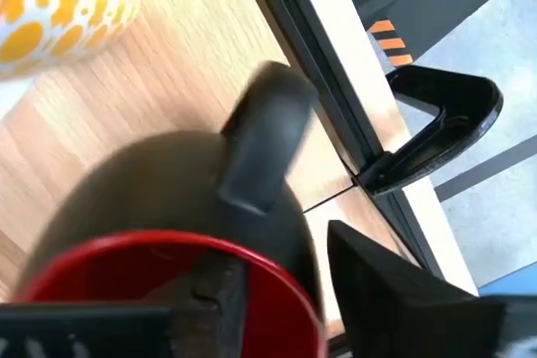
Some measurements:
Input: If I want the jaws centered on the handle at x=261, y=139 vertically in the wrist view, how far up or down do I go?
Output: Up 35 millimeters
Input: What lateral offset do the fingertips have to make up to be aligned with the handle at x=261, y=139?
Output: Left 11 millimeters
